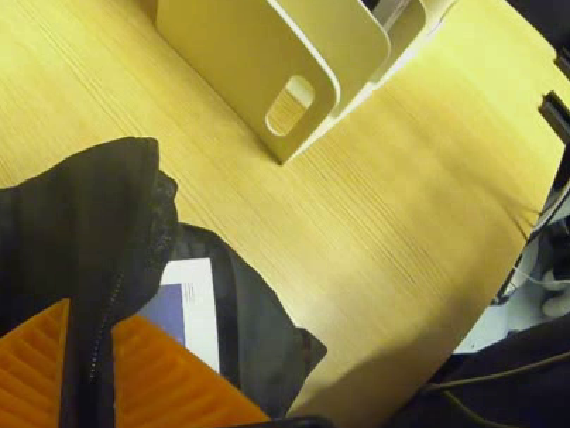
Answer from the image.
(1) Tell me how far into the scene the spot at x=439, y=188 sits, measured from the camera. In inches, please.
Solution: 19.4
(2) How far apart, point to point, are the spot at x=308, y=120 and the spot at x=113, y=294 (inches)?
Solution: 10.3
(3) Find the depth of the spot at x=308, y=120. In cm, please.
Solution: 36.0
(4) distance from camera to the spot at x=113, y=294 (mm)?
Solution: 135
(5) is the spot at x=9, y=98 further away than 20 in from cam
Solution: nope
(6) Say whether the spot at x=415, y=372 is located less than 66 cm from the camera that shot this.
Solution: yep
